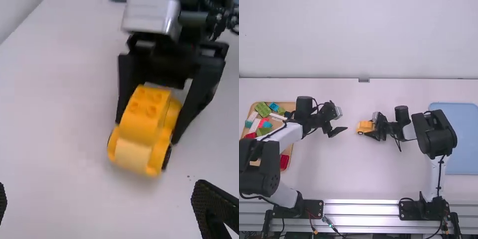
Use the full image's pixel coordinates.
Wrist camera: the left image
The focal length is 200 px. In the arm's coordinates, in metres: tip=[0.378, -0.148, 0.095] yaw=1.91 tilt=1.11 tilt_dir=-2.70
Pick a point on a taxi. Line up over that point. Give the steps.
Taxi: at (142, 130)
Spot straight below the gripper: (123, 229)
Error right in the image ~ 0.028 m
Error up in the image ~ 0.065 m
Image right, in the arm's axes = (cos(yaw), sin(yaw)) = (cos(1.91), sin(1.91)) = (-0.333, 0.943)
Image up, in the arm's axes = (-sin(yaw), cos(yaw)) = (-0.943, -0.333)
Move = error right * image right + error up * image up = 0.028 * (-0.333, 0.943) + 0.065 * (-0.943, -0.333) = (-0.071, 0.005) m
Target = tip + move = (0.378, -0.148) + (-0.071, 0.005) = (0.307, -0.143) m
Length of the move = sqrt((-0.071)**2 + 0.005**2) = 0.071 m
Lined up before moving (within 0.02 m)? 0.071 >= 0.02, so no
